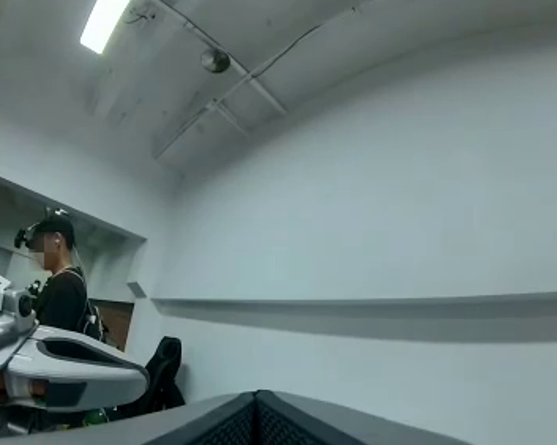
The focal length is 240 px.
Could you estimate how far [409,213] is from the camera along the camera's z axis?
3.139ft

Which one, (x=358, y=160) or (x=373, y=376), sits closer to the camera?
(x=373, y=376)

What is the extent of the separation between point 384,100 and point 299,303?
4.217 ft

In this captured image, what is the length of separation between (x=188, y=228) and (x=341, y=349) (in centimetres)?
177.9

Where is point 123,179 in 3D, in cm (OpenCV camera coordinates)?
(-168.9, -54.4, 240.6)

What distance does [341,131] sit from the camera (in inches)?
57.67

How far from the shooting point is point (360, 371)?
2.884ft

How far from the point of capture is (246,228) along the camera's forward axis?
1610 mm

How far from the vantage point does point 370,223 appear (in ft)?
3.46

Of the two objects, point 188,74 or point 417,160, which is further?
point 188,74

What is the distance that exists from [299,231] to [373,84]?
43.82 inches

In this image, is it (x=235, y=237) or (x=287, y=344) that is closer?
(x=287, y=344)

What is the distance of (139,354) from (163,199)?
1776 mm

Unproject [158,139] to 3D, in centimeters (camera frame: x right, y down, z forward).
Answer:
(-139.6, -103.1, 268.3)

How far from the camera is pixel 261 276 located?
51.98 inches

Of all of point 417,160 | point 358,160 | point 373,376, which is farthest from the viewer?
point 358,160

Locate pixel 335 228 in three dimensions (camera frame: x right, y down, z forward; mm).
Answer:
(276, 23, 1163)

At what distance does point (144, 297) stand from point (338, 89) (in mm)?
2669

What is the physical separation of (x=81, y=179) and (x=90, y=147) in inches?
14.62

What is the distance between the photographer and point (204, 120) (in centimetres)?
226.3

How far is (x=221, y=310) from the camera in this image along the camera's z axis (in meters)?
1.62

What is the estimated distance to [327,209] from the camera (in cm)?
125.0

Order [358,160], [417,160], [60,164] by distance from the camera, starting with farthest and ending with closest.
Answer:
[60,164] > [358,160] > [417,160]
